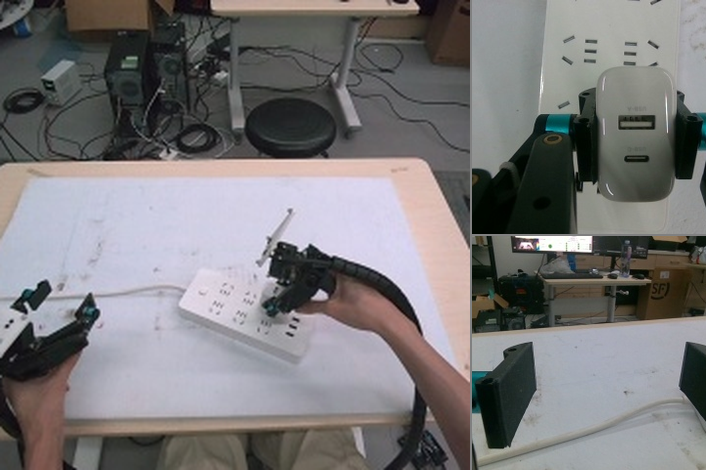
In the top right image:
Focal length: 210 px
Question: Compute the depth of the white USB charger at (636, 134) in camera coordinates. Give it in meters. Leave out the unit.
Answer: 0.090

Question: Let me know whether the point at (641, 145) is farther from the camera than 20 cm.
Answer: no

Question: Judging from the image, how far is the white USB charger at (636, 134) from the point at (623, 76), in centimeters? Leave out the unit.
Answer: 2.6

